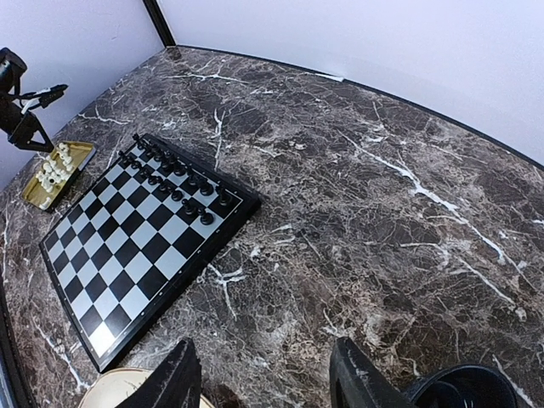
Which of these is closer to the viewer: the spot at (352, 21) or the spot at (37, 187)?
A: the spot at (37, 187)
B: the spot at (352, 21)

B

Estimate the distance between the camera and the spot at (423, 130).
A: 223 mm
B: 364 mm

B

How far back from the lens is the spot at (275, 383)?
A: 236 mm
B: 368 mm

A

Estimate the true distance between the spot at (423, 130) and the spot at (275, 383).
A: 113 mm
B: 370 mm
C: 204 mm

B

Are the camera and the spot at (487, 391) more than 300 mm apart?
A: No
B: Yes

A

How far off is the spot at (261, 360) from whoever took this picture?
A: 252 mm
B: 134 mm
C: 472 mm
D: 886 mm

A

